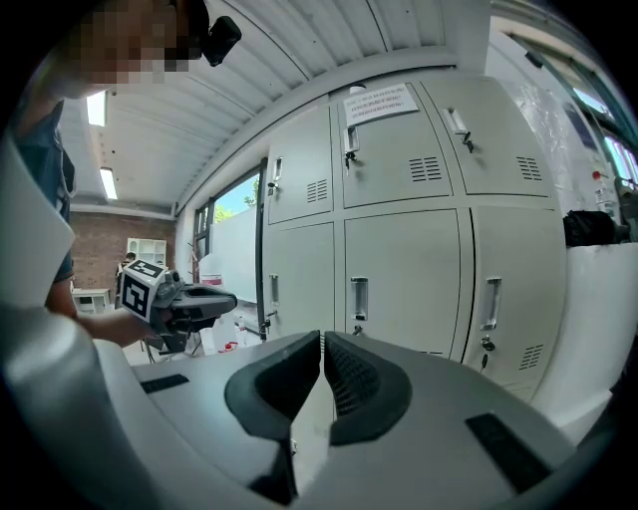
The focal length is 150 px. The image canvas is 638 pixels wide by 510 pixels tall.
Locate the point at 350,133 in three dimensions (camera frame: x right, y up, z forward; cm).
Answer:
(9.0, 37.2, 38.3)

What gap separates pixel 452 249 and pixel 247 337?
2.08 meters

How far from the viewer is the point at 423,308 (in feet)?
0.95

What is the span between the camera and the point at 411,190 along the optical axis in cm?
30.8

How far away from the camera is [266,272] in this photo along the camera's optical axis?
53.6cm

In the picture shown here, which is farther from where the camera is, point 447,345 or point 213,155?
point 213,155

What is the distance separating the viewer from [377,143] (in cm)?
34.5

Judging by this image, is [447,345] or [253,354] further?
[447,345]

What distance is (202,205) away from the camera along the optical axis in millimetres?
3101

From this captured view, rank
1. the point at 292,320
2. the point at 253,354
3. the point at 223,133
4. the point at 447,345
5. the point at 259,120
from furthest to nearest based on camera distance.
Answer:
the point at 223,133 > the point at 259,120 > the point at 292,320 > the point at 447,345 > the point at 253,354

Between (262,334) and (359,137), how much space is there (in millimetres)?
1936

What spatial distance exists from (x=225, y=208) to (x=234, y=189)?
16.30 inches

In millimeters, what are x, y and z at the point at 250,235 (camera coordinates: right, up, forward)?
(-979, 276, 1978)

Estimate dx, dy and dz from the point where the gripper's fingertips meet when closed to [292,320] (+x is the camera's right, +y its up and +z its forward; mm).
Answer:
(-87, -162, 363)

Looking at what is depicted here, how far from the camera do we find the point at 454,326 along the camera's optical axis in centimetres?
24.9

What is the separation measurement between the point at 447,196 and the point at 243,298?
7.908 ft

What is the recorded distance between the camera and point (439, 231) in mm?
277

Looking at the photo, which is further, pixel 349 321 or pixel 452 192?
pixel 349 321

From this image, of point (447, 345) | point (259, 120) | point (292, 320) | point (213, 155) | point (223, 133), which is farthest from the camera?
point (213, 155)

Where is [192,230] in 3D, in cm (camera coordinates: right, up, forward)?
(-339.5, 65.7, 326.2)

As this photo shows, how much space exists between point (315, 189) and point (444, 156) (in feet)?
1.19

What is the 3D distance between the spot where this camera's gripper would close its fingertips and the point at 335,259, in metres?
0.30

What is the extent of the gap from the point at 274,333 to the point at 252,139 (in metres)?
2.08

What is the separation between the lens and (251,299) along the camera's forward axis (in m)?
1.94

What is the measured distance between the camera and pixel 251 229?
196.6cm

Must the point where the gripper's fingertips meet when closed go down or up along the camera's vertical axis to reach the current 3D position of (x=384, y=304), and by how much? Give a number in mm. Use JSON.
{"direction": "down", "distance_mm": 64}

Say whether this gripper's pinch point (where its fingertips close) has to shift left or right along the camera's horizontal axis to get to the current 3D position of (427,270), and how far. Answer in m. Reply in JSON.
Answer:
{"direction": "right", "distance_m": 0.239}
